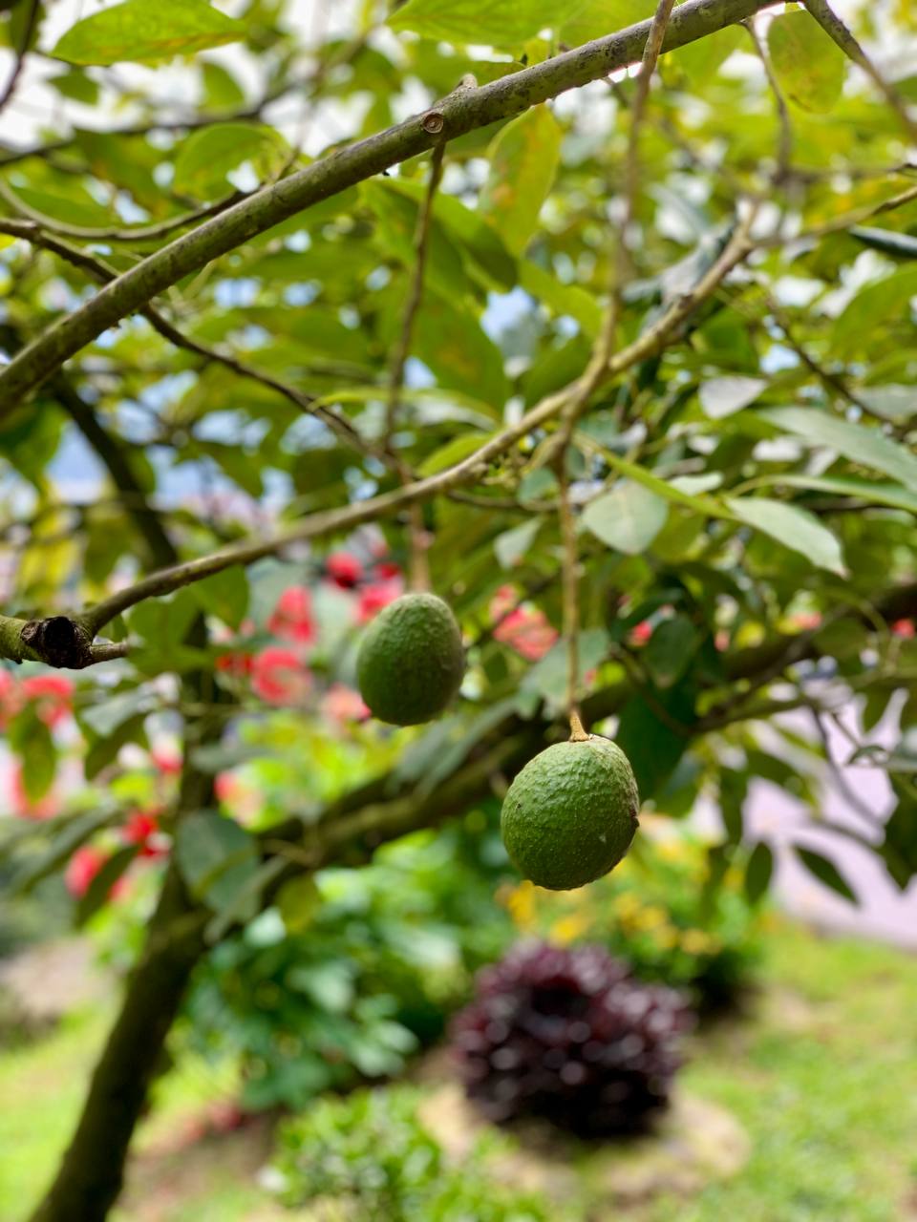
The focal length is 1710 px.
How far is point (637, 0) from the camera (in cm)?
107.4
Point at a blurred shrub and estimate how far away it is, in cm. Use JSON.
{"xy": [353, 965], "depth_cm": 376.4}
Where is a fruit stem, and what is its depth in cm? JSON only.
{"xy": [401, 361], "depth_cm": 122.7}
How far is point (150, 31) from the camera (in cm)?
111.2
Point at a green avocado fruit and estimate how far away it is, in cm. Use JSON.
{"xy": [571, 812], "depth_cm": 100.6}
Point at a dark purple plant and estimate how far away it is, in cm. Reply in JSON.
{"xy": [568, 1039], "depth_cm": 340.8}
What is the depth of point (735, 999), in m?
4.137
